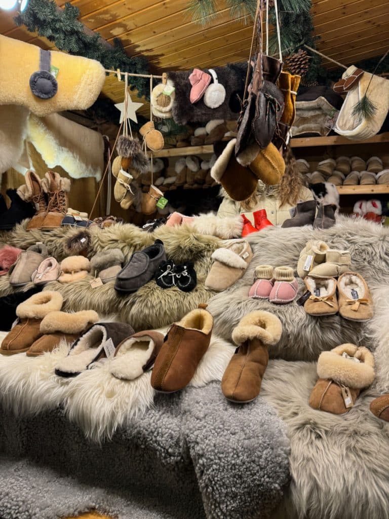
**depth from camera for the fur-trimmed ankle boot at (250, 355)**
1.02 m

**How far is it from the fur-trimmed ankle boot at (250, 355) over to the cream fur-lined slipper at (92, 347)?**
0.48 m

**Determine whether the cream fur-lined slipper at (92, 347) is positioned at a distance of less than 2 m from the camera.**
Yes

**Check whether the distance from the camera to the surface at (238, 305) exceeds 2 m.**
No

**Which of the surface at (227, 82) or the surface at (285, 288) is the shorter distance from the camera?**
The surface at (285, 288)

